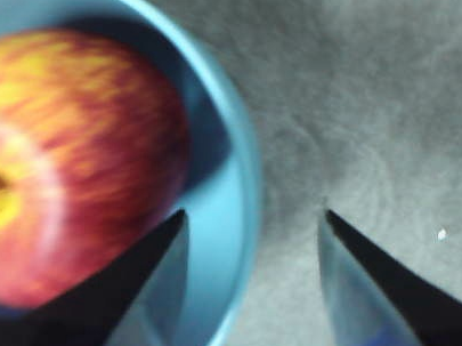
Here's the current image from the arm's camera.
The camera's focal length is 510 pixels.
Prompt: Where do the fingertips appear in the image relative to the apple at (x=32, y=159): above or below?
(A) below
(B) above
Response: (A)

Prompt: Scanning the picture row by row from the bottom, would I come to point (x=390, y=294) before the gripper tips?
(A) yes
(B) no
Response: (A)

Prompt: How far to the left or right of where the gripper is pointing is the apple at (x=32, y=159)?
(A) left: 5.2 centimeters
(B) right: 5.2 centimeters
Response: (A)

